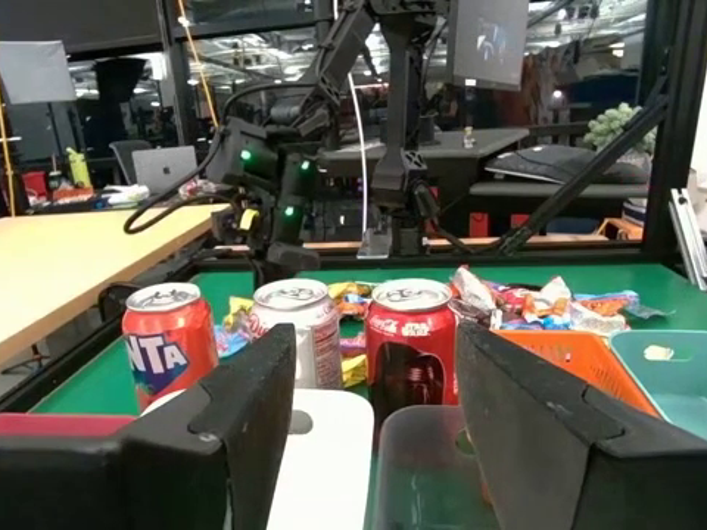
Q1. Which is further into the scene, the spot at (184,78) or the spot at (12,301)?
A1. The spot at (184,78).

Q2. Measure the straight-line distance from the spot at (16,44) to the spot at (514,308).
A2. 350.9cm.

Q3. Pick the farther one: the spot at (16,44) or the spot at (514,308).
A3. The spot at (16,44).

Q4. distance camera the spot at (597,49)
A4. 356.4cm.

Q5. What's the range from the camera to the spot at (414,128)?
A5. 70.9cm.

